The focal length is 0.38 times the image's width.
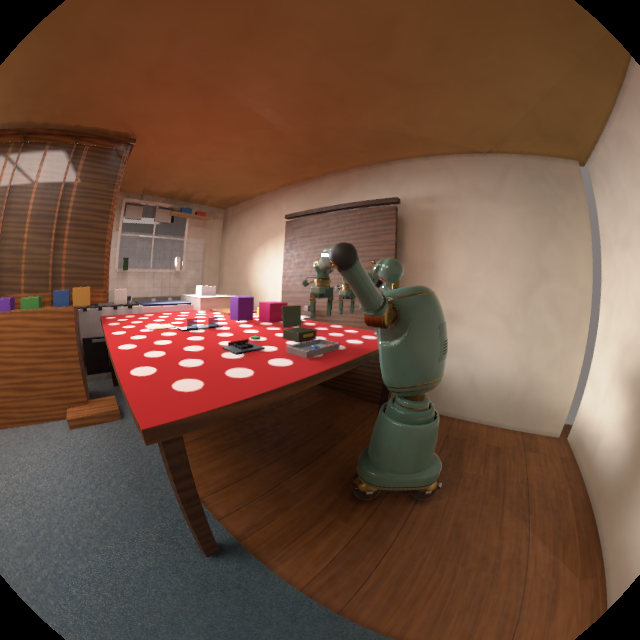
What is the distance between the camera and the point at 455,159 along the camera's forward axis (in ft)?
5.788

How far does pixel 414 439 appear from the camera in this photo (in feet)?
3.215

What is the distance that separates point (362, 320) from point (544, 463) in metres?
2.131

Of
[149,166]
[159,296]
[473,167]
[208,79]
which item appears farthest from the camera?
[159,296]

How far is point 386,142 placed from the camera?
1.824 metres

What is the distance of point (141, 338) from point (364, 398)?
6.828 feet

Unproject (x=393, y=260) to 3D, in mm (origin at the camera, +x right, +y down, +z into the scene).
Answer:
(339, -274, 1079)

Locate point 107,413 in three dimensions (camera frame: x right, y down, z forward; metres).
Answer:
(-1.699, 0.747, 1.349)

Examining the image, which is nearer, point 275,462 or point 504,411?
point 275,462

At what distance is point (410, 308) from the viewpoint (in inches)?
37.07

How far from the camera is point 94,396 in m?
1.634

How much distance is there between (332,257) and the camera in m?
0.730

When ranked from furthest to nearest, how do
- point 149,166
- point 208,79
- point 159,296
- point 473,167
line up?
1. point 159,296
2. point 149,166
3. point 473,167
4. point 208,79

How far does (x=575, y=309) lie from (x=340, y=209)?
2.523 meters

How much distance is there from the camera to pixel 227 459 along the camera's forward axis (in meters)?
1.357

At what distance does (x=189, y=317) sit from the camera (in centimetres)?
219.7

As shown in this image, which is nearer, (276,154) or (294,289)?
(276,154)

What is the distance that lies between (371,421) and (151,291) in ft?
11.736

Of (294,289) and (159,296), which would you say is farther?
(159,296)

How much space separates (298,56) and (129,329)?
7.061ft

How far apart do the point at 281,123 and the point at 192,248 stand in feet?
9.176

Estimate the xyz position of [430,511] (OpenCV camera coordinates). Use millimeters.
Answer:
(598, 1036, 954)

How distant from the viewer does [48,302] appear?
1.113 m
